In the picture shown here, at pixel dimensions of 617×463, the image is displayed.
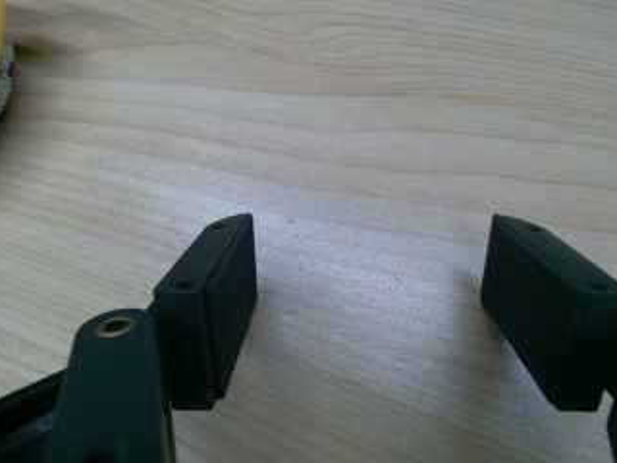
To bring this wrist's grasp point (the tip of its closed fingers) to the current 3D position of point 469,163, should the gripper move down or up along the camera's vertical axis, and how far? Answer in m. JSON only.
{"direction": "up", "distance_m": 0.029}

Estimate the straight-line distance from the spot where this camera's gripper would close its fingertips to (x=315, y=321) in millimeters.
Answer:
23

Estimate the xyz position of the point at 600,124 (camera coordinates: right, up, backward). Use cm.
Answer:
(10.3, 3.8, -14.0)

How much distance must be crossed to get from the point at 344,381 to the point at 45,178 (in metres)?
0.110

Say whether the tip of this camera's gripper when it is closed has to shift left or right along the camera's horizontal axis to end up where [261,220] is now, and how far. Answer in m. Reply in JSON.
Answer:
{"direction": "left", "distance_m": 0.030}

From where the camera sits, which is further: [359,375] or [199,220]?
[199,220]

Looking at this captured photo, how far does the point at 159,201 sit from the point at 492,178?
0.104m

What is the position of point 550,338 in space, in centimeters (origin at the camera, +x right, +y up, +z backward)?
(4.3, -1.9, -7.1)

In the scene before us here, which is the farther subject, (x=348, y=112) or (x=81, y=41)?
(x=81, y=41)

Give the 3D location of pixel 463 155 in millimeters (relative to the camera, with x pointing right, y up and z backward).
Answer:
(51, 25, -135)

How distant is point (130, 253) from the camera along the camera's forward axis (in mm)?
123

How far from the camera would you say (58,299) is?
11.7 centimetres

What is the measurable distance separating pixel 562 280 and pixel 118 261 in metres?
0.110

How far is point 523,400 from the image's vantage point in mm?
100

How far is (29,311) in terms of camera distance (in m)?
0.116

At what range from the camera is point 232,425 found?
10.1 cm

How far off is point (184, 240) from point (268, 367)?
45mm

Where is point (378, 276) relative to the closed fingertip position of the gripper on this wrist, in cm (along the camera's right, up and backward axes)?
(0.3, -0.6, -0.5)

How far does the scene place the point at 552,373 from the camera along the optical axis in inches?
2.78

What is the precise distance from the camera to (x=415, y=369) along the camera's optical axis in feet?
0.344

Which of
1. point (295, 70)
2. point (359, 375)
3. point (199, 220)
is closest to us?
point (359, 375)

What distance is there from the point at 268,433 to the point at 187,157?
8.6 cm

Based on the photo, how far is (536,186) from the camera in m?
0.129

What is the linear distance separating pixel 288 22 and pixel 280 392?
0.138 metres

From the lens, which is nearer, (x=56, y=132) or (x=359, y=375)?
(x=359, y=375)

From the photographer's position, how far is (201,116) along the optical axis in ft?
0.477

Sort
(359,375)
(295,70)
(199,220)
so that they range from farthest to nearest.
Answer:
(295,70) > (199,220) > (359,375)
